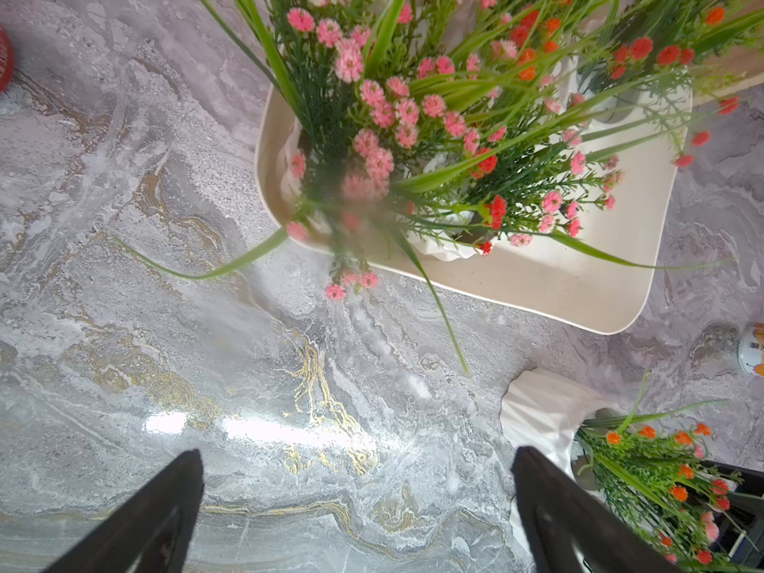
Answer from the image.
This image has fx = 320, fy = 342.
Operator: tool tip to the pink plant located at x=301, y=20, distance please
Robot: Roughly 14.7 centimeters.
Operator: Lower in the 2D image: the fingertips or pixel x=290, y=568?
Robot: Pixel x=290, y=568.
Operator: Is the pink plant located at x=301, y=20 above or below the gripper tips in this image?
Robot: Above.
